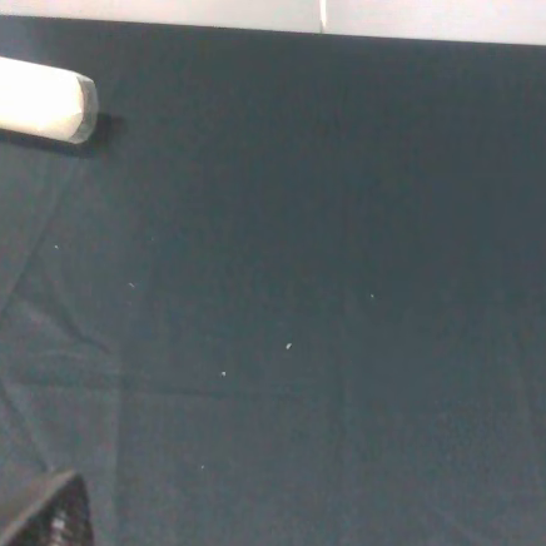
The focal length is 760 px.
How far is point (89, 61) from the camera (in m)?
0.616
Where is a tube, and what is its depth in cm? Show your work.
Location: (20, 105)
Edges: (15, 133), (29, 63)
Size in the image = √((29 - 15)² + (133 - 63)²) = 71 px
Real size ≈ 5.0 cm
Distance = focal length · real size / size in the image = 760 · 5.0 / 71 = 53.5 cm
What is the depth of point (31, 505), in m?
0.096
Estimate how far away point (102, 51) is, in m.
0.625
